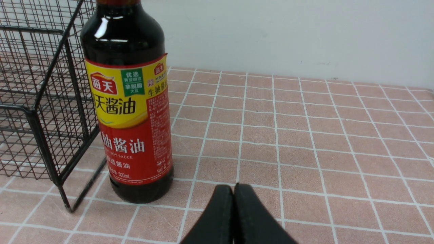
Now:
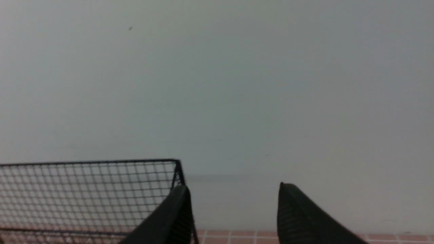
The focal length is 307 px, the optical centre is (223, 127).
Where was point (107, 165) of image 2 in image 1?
out of view
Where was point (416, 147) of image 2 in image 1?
out of view
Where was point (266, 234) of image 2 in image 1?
[207, 71]
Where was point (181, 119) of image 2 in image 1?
out of view
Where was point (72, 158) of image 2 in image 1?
out of view
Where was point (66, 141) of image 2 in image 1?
out of view
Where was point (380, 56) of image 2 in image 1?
out of view
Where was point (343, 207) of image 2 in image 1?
[284, 47]
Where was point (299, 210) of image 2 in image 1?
on the gripper
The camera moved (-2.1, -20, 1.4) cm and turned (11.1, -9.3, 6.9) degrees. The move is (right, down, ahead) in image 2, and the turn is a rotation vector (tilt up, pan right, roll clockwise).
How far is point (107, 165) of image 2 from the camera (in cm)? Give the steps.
In image 1: out of view, so can't triangulate
Estimated depth ≈ 59.4 cm
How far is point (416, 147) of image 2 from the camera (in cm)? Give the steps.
In image 1: out of view, so can't triangulate
Estimated depth ≈ 47.6 cm
